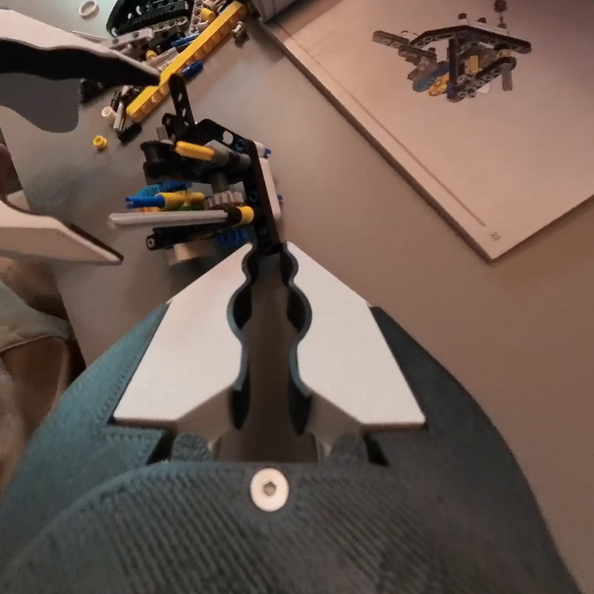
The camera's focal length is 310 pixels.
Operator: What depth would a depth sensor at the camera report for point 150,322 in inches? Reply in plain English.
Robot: Looks like 3.4 inches.
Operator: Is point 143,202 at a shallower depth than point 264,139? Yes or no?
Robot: yes
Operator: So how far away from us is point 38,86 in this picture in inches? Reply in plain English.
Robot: The depth is 5.5 inches.
